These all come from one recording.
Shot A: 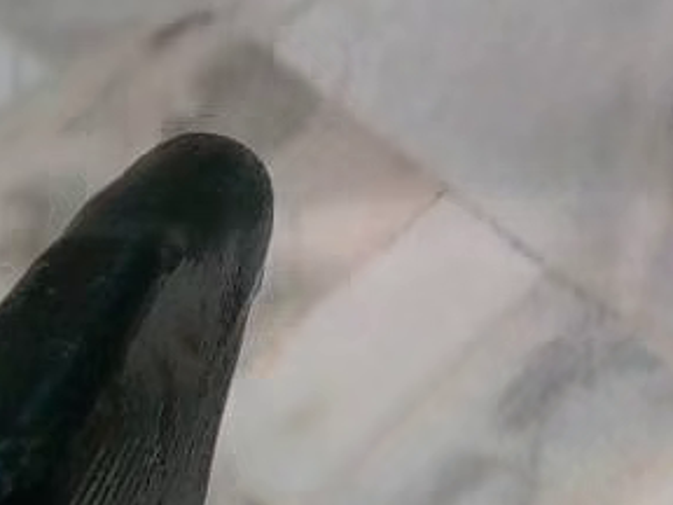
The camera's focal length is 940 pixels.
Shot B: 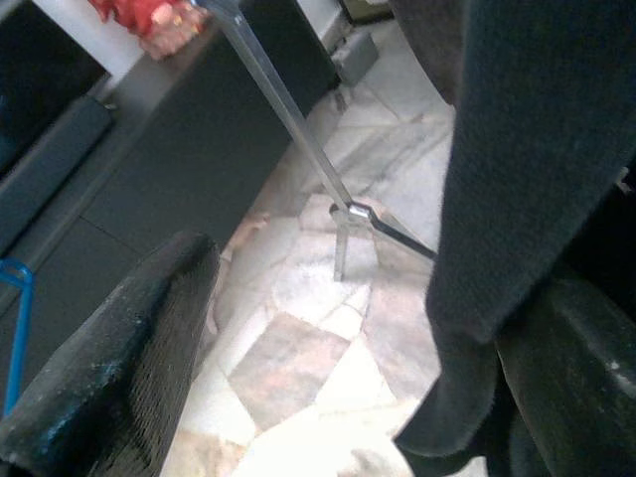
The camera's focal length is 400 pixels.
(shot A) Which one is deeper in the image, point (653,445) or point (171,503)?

Point (653,445).

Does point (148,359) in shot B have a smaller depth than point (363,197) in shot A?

Yes.

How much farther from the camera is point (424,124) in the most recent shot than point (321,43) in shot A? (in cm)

23.1 cm.

